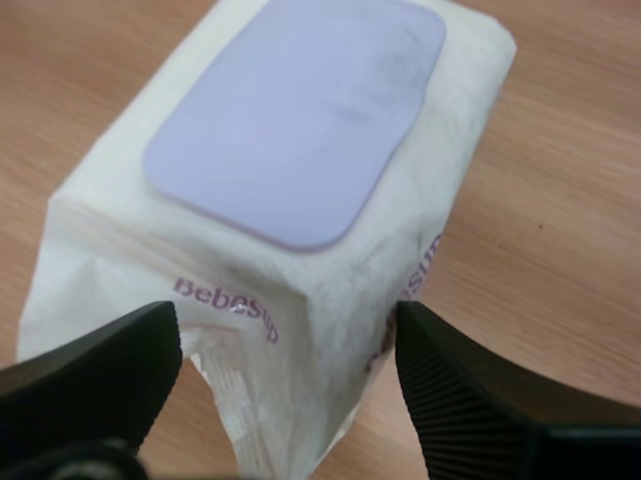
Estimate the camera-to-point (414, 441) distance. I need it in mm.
Roughly 159 mm.
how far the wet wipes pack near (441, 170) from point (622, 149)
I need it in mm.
Looks like 171 mm.
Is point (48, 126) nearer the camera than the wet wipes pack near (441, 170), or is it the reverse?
Closer: the wet wipes pack near (441, 170)
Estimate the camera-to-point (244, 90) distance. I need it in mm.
125 mm from the camera.
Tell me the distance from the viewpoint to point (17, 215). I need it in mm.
Looks like 189 mm.
